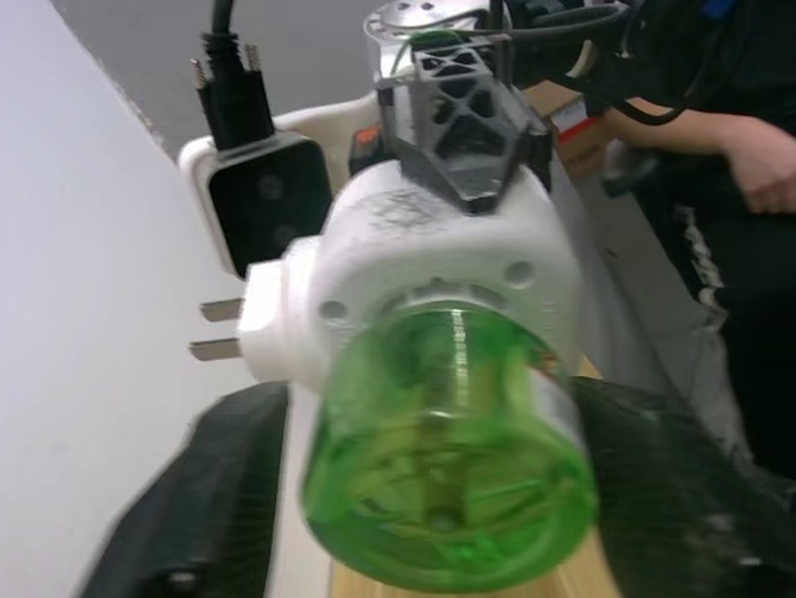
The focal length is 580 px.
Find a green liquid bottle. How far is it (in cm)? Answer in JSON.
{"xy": [450, 484], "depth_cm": 7.8}
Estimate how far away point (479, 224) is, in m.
0.09
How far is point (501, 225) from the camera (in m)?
0.09
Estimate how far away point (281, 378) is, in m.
0.11
